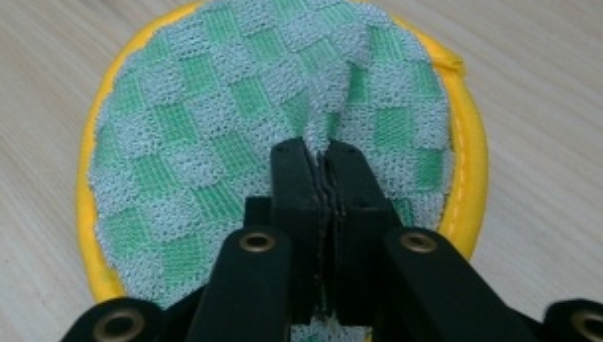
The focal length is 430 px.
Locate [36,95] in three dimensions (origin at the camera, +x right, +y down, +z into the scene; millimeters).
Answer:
(-141, -40, 217)

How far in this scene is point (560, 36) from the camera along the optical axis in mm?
237

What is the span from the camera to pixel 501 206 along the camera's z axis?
20.1cm

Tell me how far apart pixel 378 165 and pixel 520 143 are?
0.12m

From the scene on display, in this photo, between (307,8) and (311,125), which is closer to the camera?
(311,125)

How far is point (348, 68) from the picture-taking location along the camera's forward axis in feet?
0.43

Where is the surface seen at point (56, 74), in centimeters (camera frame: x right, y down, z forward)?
(-13.3, -5.3, 22.3)

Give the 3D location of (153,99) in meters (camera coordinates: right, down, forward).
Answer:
(-0.051, -0.025, 0.144)

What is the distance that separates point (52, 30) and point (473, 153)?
23.1cm

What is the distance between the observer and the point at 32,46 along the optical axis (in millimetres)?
229

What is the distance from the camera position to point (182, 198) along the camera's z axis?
0.12m

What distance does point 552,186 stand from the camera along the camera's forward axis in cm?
20.5

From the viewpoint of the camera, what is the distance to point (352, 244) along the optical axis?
0.256 feet

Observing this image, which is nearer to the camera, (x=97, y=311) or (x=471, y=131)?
(x=97, y=311)

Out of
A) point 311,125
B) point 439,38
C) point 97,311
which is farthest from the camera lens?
point 439,38

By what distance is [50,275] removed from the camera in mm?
184

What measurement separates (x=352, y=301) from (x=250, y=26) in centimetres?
10.9

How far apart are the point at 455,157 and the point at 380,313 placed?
8.0 centimetres

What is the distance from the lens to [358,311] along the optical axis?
8.0 centimetres

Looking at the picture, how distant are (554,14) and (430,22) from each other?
0.07 m

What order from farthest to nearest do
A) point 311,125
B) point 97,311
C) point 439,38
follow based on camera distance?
point 439,38, point 311,125, point 97,311

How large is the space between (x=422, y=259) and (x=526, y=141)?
0.17 meters

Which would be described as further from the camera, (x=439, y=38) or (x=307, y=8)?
(x=439, y=38)
